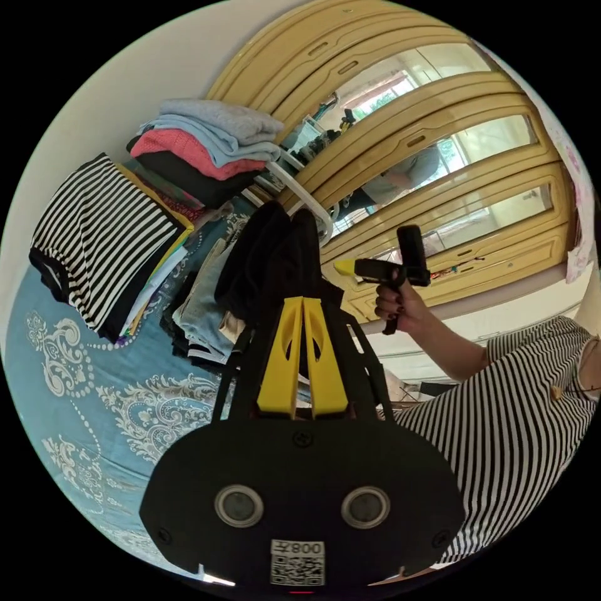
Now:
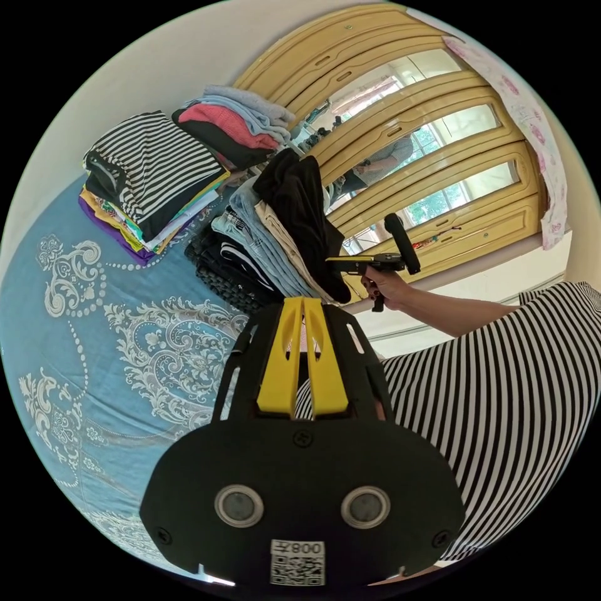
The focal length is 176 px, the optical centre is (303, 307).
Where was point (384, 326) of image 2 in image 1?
[394, 346]
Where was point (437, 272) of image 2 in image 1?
[455, 300]
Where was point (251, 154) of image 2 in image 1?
[223, 189]
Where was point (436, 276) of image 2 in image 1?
[453, 303]
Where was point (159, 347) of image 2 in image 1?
[153, 423]
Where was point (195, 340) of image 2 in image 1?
[184, 414]
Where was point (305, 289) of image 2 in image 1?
hidden
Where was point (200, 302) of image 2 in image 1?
[183, 377]
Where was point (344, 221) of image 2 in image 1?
[351, 246]
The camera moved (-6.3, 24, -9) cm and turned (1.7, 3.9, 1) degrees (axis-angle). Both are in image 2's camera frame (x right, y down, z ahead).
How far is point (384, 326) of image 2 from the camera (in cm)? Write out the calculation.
In image 1: (394, 346)
Lens distortion: too large to triangulate
Depth by eye ~ 179.1 cm
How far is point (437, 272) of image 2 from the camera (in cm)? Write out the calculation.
In image 1: (455, 300)
Lens distortion: too large to triangulate
Depth by eye ~ 116.7 cm
